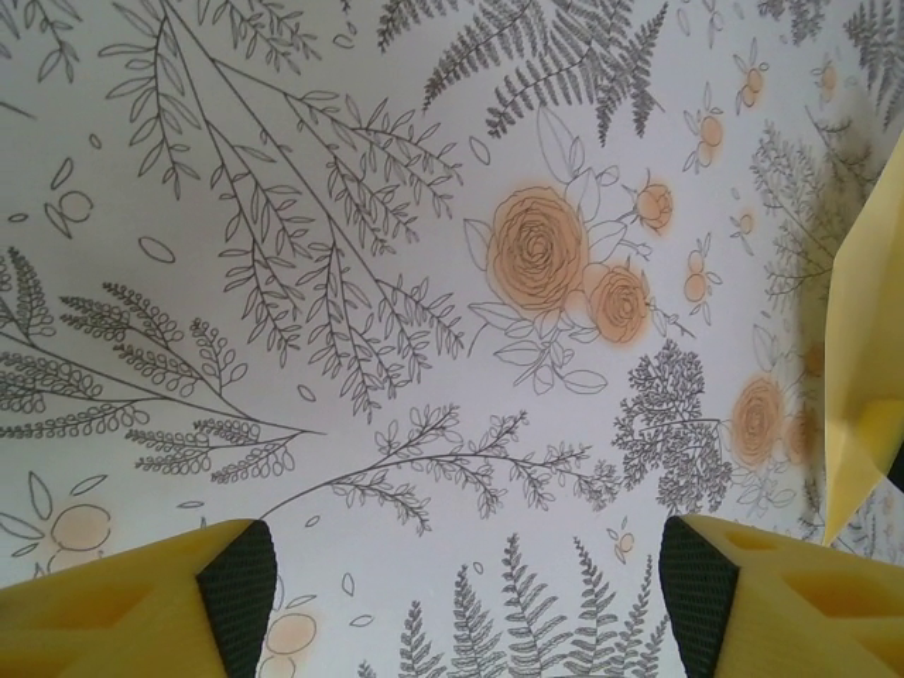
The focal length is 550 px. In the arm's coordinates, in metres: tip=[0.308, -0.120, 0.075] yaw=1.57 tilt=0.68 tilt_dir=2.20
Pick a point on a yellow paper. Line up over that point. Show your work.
Yellow paper: at (865, 325)
Where the gripper would land: (338, 459)
Error right in the picture ≈ 0.261 m
Error up in the picture ≈ 0.025 m
Picture right, in the arm's axes = (cos(yaw), sin(yaw)) = (cos(1.57), sin(1.57)) = (0.001, 1.000)
Picture up, in the arm's axes = (-sin(yaw), cos(yaw)) = (-1.000, 0.001)
Move = error right · picture right + error up · picture up = 0.261 · (0.001, 1.000) + 0.025 · (-1.000, 0.001) = (-0.025, 0.261) m
Target = tip + move = (0.308, -0.120) + (-0.025, 0.261) = (0.283, 0.141) m
Length of the move = √((-0.025)² + 0.261²) = 0.262 m
Lined up already (within 0.02 m)? 0.262 ≥ 0.02, so no
